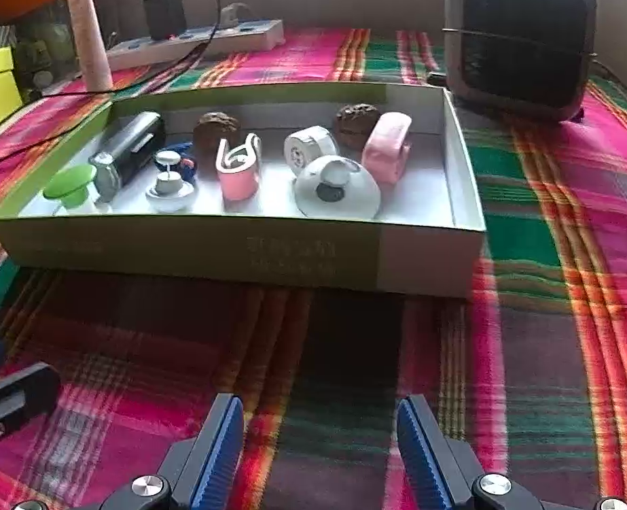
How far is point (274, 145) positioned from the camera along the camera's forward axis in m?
0.262

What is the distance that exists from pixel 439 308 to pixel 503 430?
5.6 cm

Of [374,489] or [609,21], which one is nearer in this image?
[374,489]

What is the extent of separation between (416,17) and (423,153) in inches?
17.32

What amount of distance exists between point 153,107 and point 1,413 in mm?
239

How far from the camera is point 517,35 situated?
0.820 ft

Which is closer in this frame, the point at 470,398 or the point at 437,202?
the point at 470,398

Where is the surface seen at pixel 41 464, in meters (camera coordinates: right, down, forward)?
(-0.103, 0.075, 0.117)

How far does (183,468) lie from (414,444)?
2.19 inches

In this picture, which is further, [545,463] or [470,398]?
[470,398]

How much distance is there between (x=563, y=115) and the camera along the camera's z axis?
276mm

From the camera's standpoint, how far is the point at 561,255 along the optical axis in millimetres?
179

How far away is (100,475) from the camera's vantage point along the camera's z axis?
0.379 ft

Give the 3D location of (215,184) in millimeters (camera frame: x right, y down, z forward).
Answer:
(-56, -41, 234)

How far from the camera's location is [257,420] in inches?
5.16

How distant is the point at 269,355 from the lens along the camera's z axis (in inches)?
5.92

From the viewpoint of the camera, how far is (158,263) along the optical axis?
0.574 feet
